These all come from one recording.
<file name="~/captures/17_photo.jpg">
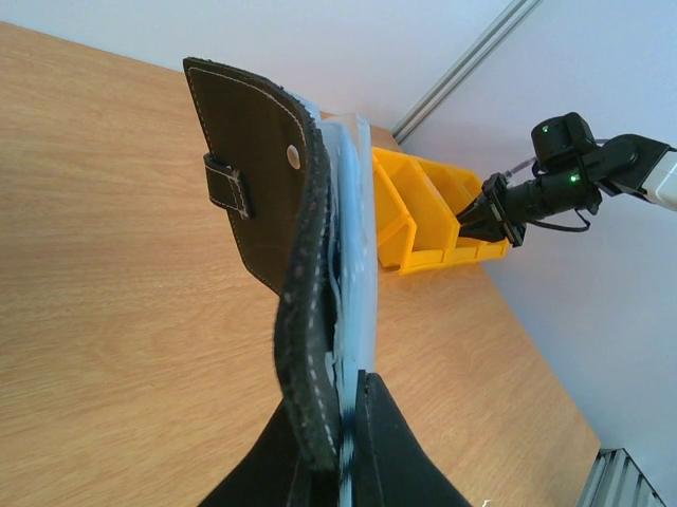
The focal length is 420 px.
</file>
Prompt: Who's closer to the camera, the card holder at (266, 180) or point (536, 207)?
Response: The card holder at (266, 180).

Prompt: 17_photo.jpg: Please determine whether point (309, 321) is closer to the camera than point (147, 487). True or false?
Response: True.

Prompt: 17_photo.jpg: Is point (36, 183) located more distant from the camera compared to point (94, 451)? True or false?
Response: True.

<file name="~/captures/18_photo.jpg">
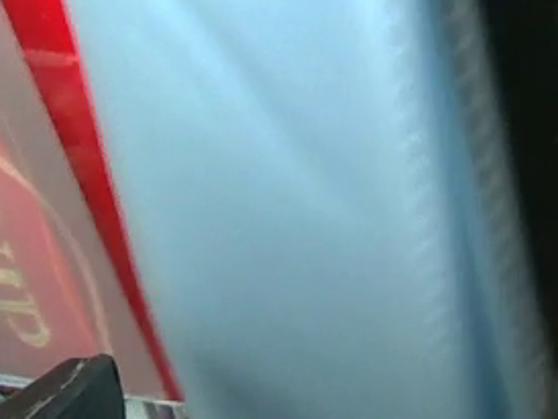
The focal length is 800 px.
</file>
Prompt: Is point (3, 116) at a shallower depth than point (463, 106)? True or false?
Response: False.

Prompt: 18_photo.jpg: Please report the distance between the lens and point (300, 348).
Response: About 8.8 cm.

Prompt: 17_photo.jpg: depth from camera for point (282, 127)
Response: About 12.0 cm.

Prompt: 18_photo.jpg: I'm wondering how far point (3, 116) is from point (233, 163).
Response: About 4.5 cm.

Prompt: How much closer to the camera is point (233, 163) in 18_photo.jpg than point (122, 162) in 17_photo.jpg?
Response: 31.0 cm.

